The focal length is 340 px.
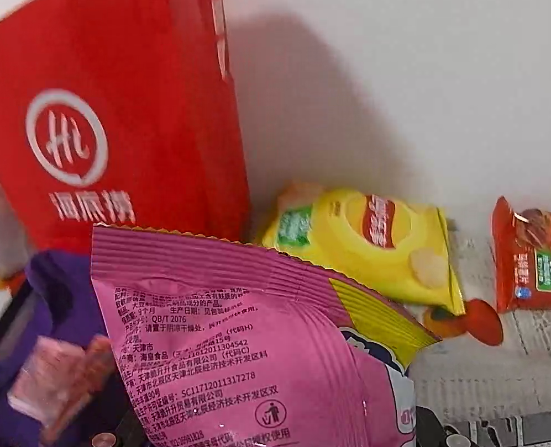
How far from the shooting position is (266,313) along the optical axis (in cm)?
8.1

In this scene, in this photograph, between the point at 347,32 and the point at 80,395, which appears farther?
the point at 347,32

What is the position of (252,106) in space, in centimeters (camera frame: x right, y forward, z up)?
(-2.2, 32.0, 11.5)

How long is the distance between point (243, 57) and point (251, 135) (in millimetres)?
82

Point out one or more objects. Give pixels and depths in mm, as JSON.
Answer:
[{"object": "red paper bag", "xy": [120, 105], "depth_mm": 195}, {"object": "pink snack bag", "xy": [253, 381], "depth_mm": 68}, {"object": "newspaper-print covering", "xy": [529, 354], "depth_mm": 224}]

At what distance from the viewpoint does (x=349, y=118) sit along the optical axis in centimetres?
31.3

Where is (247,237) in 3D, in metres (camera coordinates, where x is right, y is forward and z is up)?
(-0.028, 0.345, -0.014)

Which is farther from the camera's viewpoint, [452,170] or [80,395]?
[452,170]

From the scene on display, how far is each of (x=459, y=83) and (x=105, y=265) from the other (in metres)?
0.322

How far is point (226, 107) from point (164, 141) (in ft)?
0.249

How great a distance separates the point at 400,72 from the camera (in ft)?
0.911

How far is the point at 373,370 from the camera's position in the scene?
75mm

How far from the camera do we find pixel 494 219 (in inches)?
12.30

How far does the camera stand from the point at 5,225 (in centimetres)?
29.5

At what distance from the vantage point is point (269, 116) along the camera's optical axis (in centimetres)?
32.4

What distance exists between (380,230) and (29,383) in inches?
12.37

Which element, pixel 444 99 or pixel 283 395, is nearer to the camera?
pixel 283 395

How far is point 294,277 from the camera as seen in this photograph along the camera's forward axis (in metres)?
0.094
